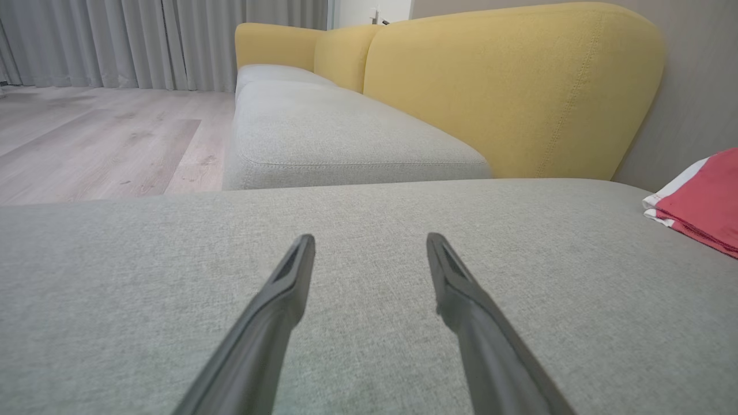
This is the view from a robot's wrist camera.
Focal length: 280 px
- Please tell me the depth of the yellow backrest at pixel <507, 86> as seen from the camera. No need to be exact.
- Looks like 0.67 metres.
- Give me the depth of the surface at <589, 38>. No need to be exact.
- The surface at <589, 38> sits about 0.52 metres away.
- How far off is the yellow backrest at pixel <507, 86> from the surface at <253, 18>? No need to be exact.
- Straight line: 3.19 metres.
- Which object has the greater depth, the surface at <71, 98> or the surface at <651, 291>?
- The farther one is the surface at <71, 98>.
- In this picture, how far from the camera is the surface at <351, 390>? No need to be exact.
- The depth is 0.11 metres.
